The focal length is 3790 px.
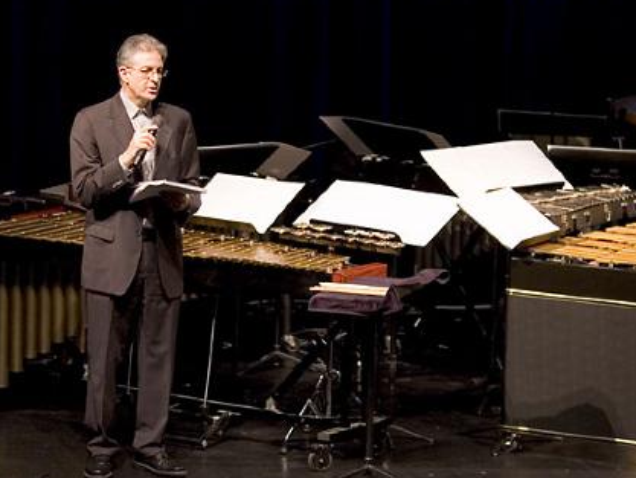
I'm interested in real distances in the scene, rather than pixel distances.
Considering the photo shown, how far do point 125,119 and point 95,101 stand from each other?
6.88 metres

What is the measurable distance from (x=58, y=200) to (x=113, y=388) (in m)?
2.40

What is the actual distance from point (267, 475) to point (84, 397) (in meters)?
2.45

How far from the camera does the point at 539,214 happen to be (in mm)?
15379

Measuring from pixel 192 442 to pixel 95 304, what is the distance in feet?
3.86

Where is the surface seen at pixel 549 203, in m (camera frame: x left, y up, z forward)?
(-0.99, 0.15, 16.13)

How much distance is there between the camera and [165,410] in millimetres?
14776

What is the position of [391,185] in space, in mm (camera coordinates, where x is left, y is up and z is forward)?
(-335, 244, 17344)

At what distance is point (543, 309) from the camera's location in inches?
599

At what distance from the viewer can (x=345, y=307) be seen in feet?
46.3

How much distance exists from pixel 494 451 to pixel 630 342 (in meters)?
0.86

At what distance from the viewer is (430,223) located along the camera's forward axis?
15.5 metres

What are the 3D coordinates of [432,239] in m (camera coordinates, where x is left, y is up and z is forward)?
(-0.47, 0.00, 15.56)

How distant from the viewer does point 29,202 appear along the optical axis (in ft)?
55.3

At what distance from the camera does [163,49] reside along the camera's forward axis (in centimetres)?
1420

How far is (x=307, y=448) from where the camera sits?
50.7ft

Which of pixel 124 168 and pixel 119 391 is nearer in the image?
pixel 124 168

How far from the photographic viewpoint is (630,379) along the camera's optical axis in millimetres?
15088

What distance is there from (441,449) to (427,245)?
140 cm
